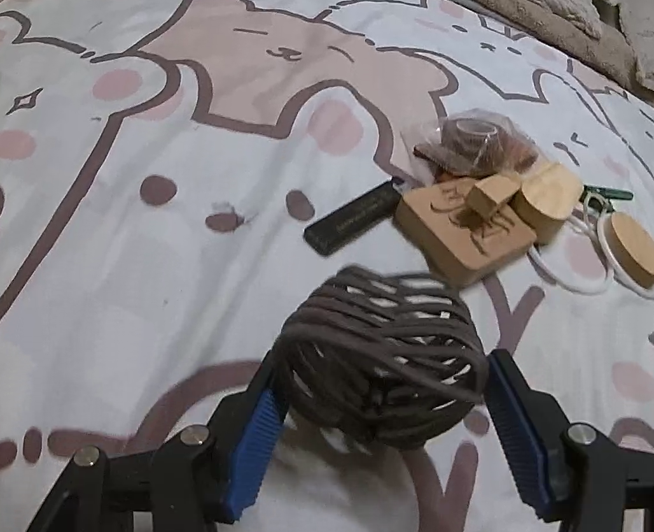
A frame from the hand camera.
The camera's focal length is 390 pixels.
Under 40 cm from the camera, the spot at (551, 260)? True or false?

True

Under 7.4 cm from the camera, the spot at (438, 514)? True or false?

False

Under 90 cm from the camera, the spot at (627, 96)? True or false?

True

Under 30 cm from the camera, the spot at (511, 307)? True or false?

True

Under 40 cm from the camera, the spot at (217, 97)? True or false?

True

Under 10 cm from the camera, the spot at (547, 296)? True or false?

False

